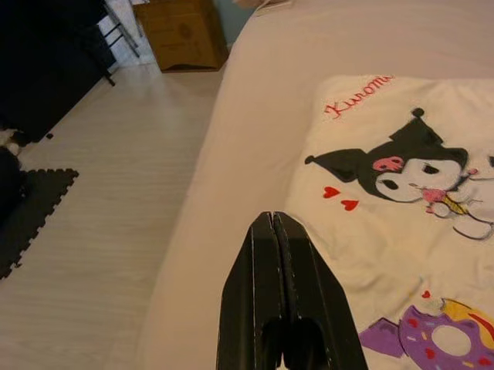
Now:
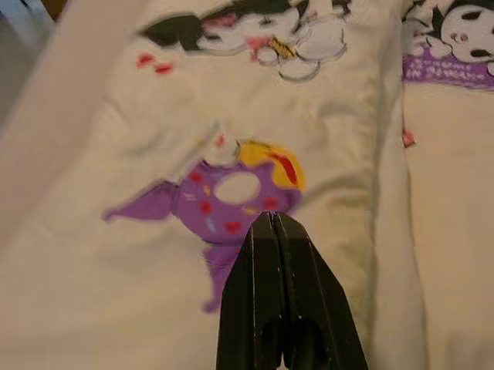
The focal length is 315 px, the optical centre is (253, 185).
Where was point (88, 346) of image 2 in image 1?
out of view
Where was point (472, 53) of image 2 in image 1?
out of view
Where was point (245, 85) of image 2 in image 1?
[430, 240]
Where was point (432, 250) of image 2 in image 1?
out of view
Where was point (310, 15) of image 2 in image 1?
[472, 172]
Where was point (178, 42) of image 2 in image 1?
[356, 180]
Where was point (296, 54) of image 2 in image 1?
[467, 213]
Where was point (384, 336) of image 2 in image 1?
out of view
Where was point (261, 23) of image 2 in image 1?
[427, 172]
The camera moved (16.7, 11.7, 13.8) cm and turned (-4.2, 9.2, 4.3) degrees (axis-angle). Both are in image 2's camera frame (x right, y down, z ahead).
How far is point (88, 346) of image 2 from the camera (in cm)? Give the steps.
In image 1: out of view, so can't triangulate
Estimated depth ~ 18.1 cm
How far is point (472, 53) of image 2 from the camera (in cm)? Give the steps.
In image 1: out of view, so can't triangulate
Estimated depth ~ 38.8 cm
